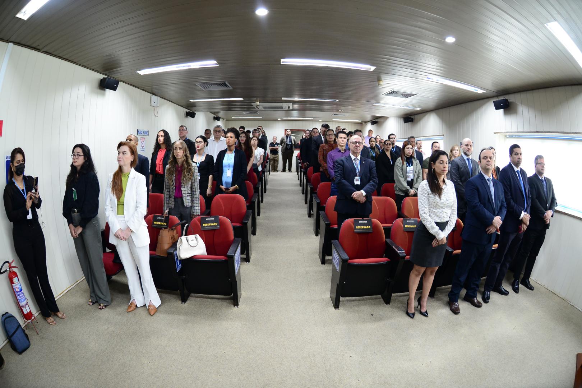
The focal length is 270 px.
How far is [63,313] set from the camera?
281 cm

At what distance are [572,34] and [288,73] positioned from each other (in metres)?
3.36

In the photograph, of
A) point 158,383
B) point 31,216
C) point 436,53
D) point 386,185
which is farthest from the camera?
point 386,185

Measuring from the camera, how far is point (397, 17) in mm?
2475

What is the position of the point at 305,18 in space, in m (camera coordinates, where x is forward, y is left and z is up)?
(2.55, -0.14, 1.64)

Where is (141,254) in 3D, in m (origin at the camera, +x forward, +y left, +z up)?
(2.76, 1.51, -0.61)

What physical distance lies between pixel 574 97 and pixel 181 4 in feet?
16.7

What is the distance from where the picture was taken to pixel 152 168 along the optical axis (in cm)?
436

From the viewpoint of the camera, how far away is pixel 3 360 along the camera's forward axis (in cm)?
217

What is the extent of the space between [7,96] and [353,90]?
5388 millimetres

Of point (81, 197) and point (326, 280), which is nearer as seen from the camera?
point (81, 197)

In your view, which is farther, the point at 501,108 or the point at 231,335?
the point at 501,108

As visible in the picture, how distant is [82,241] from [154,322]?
3.71 ft

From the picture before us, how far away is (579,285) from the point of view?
3238 millimetres

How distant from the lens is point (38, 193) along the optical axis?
260cm

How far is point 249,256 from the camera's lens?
4031mm

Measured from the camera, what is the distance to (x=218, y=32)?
289 centimetres

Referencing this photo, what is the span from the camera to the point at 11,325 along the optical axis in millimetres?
2346

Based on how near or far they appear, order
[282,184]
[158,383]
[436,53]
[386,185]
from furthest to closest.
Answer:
[282,184] > [386,185] > [436,53] > [158,383]

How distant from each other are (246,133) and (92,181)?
12.2ft

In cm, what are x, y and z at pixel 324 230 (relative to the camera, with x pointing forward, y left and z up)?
(387, -48, -51)

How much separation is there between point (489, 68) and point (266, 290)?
426 centimetres
